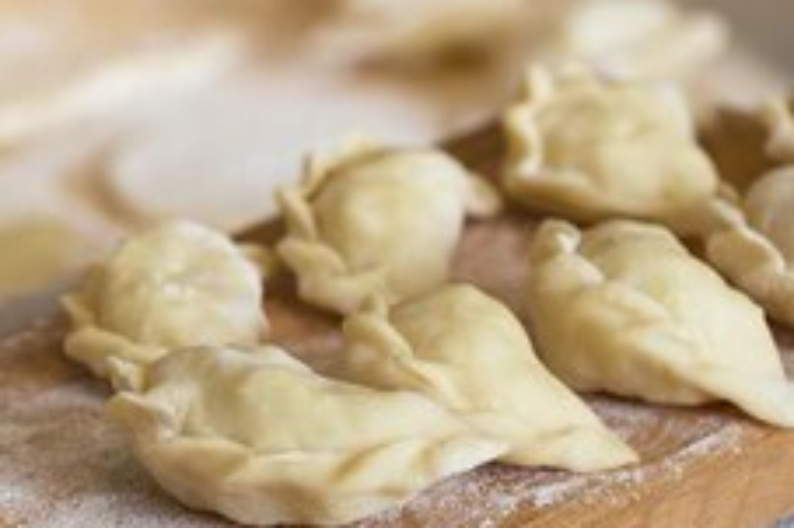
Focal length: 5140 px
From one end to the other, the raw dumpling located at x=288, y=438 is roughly 63 millimeters.
